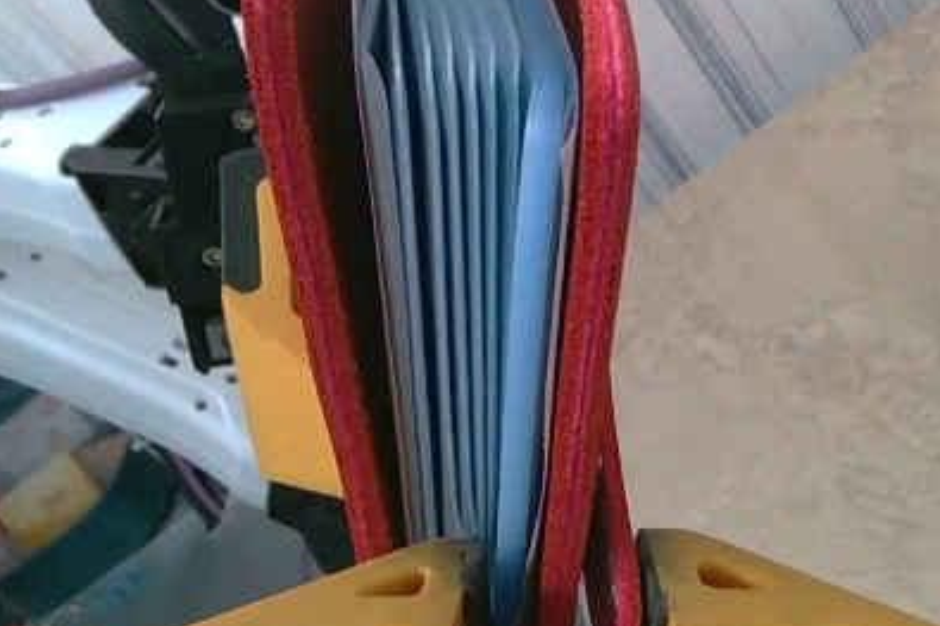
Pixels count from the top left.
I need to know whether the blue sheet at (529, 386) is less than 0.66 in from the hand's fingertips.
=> no
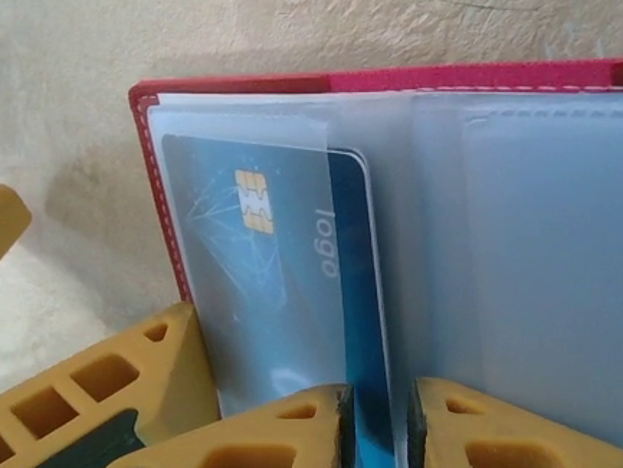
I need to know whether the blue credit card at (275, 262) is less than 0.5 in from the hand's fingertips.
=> no
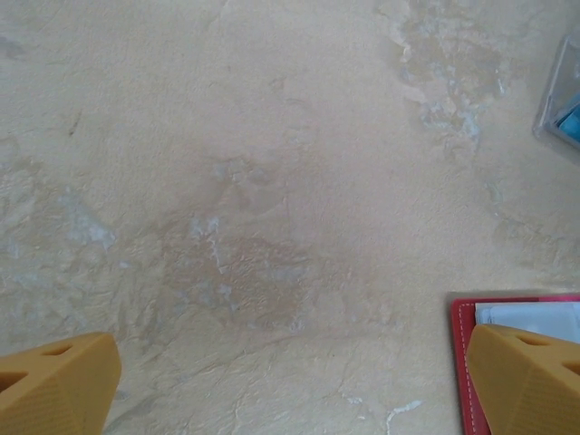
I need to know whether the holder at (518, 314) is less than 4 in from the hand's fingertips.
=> no
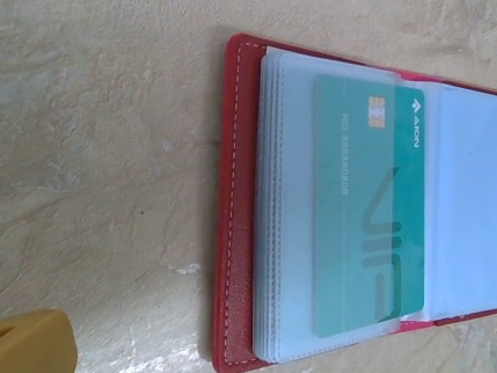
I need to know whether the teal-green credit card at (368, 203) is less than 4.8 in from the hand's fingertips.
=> yes
